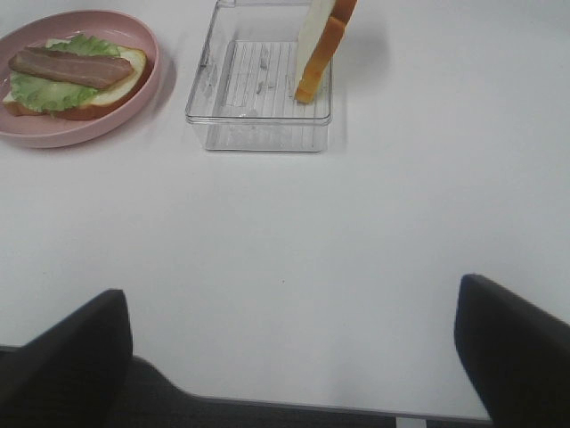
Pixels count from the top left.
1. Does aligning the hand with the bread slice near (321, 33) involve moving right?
yes
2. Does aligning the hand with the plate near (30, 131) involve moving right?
no
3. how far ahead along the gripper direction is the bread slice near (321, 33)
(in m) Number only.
0.313
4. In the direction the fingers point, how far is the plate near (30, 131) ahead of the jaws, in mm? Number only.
347
